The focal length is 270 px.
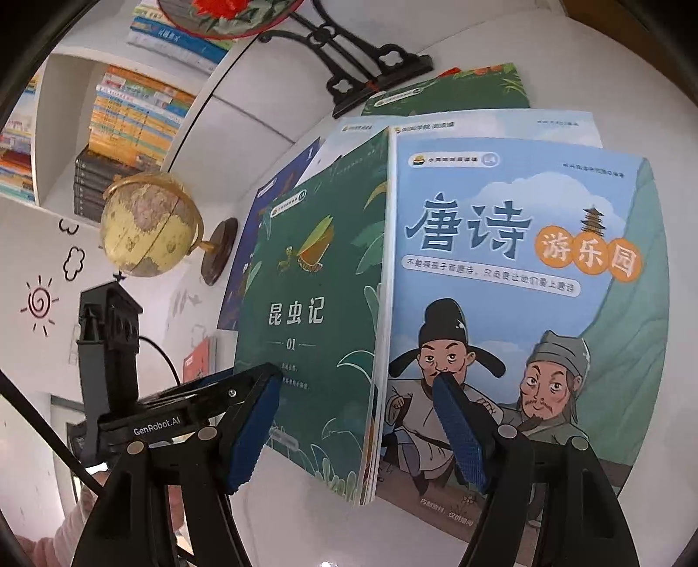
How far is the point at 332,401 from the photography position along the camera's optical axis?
142 mm

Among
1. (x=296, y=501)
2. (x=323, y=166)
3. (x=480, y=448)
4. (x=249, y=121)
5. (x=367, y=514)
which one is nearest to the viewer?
(x=480, y=448)

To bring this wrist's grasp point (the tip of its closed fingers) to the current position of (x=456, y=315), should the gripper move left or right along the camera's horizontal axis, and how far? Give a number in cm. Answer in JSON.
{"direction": "right", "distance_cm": 4.7}

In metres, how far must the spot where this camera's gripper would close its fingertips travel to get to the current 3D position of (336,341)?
0.030

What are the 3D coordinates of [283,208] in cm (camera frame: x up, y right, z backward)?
(9.2, -6.3, -22.7)

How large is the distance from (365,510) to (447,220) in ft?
0.585

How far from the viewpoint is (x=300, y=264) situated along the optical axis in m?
0.191

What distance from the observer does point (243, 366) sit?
0.711 feet

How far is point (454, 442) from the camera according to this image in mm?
83

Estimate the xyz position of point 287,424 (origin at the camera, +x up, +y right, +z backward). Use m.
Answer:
(-0.076, -0.043, -0.164)

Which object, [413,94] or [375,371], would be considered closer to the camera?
[375,371]

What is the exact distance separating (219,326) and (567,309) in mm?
362

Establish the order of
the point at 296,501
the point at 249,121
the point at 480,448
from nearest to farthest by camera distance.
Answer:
the point at 480,448, the point at 296,501, the point at 249,121

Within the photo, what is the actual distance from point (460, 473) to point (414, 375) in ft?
0.179

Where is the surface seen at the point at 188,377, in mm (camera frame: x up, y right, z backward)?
(-128, -308, -425)

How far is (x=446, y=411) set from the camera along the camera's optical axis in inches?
3.70

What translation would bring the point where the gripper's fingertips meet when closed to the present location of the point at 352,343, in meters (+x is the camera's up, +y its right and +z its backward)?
(0.018, -0.001, -0.013)

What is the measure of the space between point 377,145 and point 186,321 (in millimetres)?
583

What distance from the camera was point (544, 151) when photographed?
0.333ft

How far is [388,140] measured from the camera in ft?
0.531

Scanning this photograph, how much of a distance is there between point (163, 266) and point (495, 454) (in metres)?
0.482

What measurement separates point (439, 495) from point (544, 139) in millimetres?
201

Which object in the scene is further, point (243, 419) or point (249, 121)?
point (249, 121)

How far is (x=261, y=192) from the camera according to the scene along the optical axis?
361mm

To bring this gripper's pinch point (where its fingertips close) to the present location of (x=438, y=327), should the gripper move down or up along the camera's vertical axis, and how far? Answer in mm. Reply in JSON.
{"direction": "up", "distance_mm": 28}

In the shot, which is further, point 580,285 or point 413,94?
point 413,94

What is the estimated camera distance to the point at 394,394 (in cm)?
12.8
